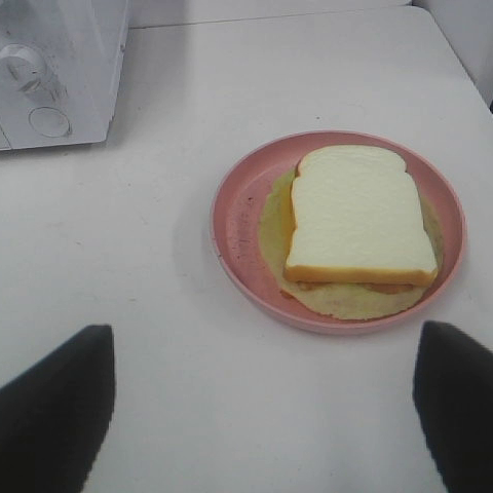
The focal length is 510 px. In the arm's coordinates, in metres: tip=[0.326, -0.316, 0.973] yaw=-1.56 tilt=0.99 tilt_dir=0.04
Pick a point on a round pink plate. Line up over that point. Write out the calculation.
Round pink plate: pixel (235, 220)
Where the gripper would land: below the image
Offset right in the image ≈ -0.030 m
Offset up in the image ≈ 0.222 m
Image right, in the arm's axes = (cos(yaw), sin(yaw)) = (cos(-1.56), sin(-1.56)) = (0.011, -1.000)
Image up, in the arm's axes = (-sin(yaw), cos(yaw)) = (1.000, 0.011)
Move = offset right * image right + offset up * image up = -0.030 * (0.011, -1.000) + 0.222 * (1.000, 0.011) = (0.222, 0.032) m
Target = tip + move = (0.326, -0.316) + (0.222, 0.032) = (0.548, -0.284) m
Length of the move = sqrt(0.222^2 + 0.032^2) = 0.224 m
Lined up already (within 0.02 m)? 0.224 >= 0.02, so no
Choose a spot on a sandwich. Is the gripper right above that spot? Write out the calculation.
Sandwich: pixel (357, 216)
Where the gripper would land: below the image
Offset right in the image ≈ 0.069 m
Offset up in the image ≈ 0.192 m
Image right, in the arm's axes = (cos(yaw), sin(yaw)) = (cos(-1.56), sin(-1.56)) = (0.011, -1.000)
Image up, in the arm's axes = (-sin(yaw), cos(yaw)) = (1.000, 0.011)
Move = offset right * image right + offset up * image up = 0.069 * (0.011, -1.000) + 0.192 * (1.000, 0.011) = (0.193, -0.067) m
Target = tip + move = (0.326, -0.316) + (0.193, -0.067) = (0.519, -0.383) m
Length of the move = sqrt(0.193^2 + (-0.067)^2) = 0.204 m
Lined up (within 0.02 m)? 0.204 >= 0.02, so no
